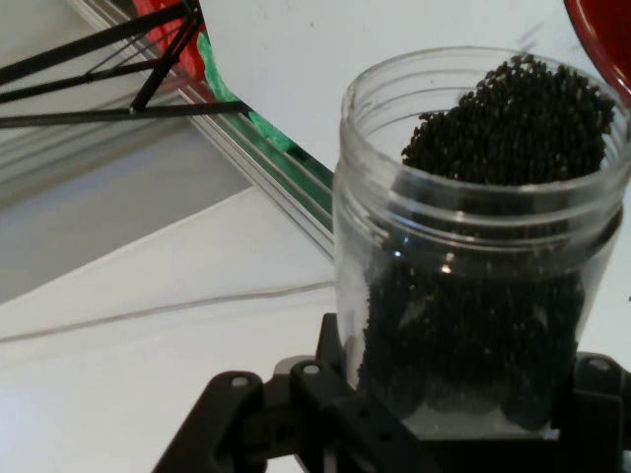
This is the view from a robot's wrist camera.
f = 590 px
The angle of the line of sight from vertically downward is 71 degrees.
